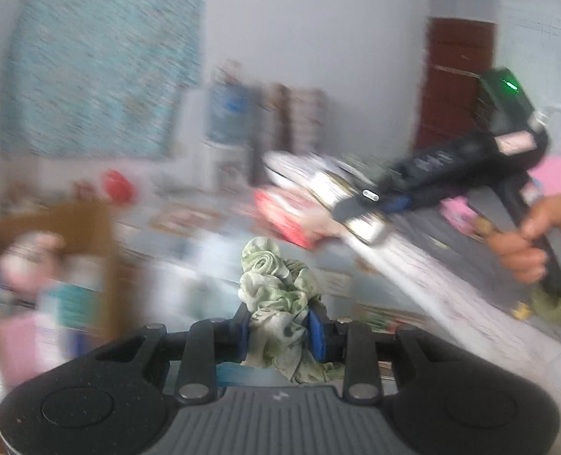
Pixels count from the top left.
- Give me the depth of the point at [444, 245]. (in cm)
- 52.9 cm
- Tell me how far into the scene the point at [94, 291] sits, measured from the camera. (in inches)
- 11.4 in
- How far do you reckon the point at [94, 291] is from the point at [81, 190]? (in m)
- 1.654 m
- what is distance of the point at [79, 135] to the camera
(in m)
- 1.377 m
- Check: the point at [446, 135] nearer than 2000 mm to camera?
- no
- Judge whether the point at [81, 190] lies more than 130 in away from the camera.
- no
